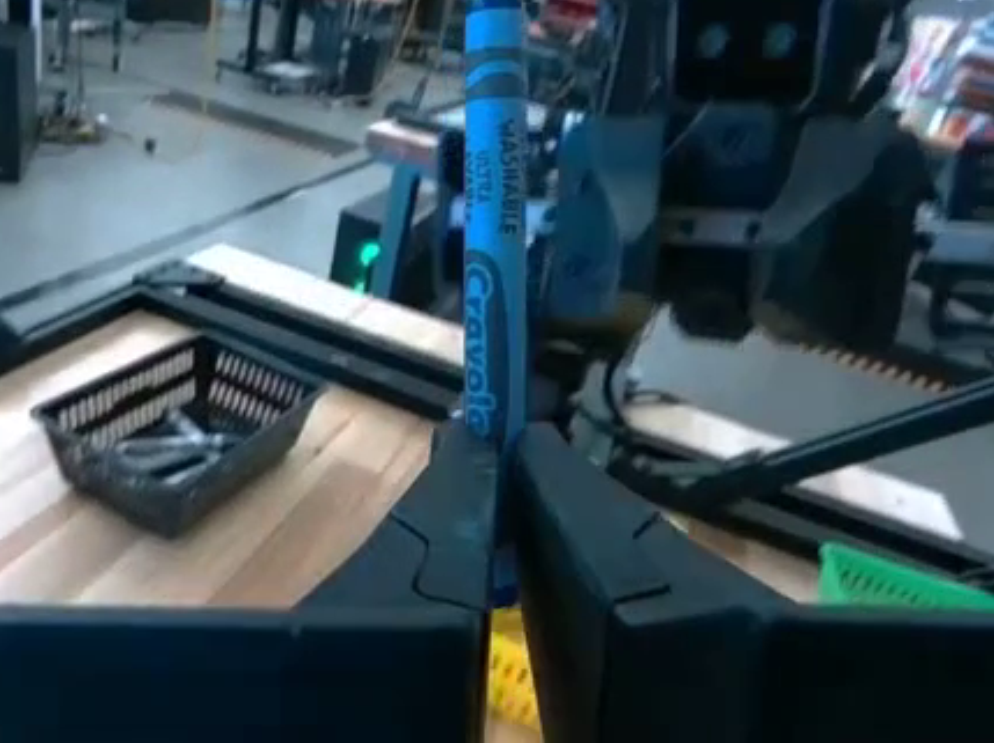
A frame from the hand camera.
### I'm curious how wide the black tray near [246, 399] is. (Unit: cm) Answer in a sentence.
To fit around the black tray near [246, 399], the fingers should spread 16.2 centimeters.

### Please report the distance between the lens and the black tray near [246, 399]. (Unit: cm) Answer in a sentence.
From the look of it, the black tray near [246, 399] is 55.0 centimeters from the camera.

### Which sits closer to the camera, the blue crayon near [499, 21] or the green tray near [863, 582], in this frame? Answer in a sentence.
The nearer to the camera, of the blue crayon near [499, 21] and the green tray near [863, 582], is the blue crayon.

